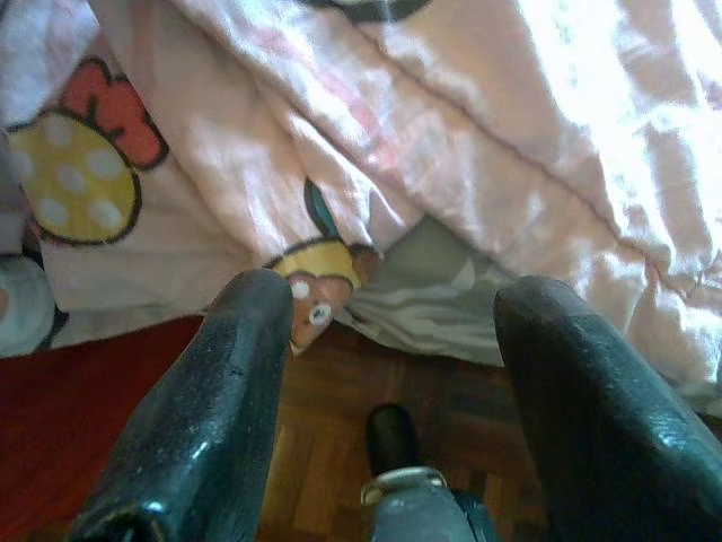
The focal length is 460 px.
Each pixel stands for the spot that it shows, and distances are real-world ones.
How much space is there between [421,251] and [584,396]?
0.726ft

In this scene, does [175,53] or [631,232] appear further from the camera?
[631,232]

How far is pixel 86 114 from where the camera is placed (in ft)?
0.739

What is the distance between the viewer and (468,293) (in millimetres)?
309

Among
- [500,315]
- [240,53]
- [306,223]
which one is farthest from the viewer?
[306,223]

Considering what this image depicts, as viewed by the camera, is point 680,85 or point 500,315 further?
point 680,85

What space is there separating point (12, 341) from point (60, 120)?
142mm

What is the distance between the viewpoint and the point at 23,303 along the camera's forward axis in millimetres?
269

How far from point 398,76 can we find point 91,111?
0.512ft

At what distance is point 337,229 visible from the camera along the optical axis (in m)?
0.238

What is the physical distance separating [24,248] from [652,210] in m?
0.375

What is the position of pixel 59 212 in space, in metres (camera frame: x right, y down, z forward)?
(-0.161, -0.031, 0.241)

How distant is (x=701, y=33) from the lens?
0.265m

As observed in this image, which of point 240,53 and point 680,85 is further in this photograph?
point 680,85

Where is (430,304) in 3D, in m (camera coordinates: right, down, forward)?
(0.053, 0.025, 0.337)

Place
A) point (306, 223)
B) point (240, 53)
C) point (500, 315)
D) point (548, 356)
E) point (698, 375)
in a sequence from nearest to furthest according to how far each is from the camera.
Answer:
point (548, 356), point (500, 315), point (240, 53), point (306, 223), point (698, 375)

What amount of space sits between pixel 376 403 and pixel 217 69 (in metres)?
0.560

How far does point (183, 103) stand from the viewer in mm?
216

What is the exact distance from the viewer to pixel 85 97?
224 millimetres

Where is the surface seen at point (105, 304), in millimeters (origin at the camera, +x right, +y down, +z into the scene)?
(-157, 21, 278)

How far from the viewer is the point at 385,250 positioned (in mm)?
261

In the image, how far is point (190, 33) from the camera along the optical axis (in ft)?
0.667

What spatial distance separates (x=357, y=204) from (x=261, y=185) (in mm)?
50
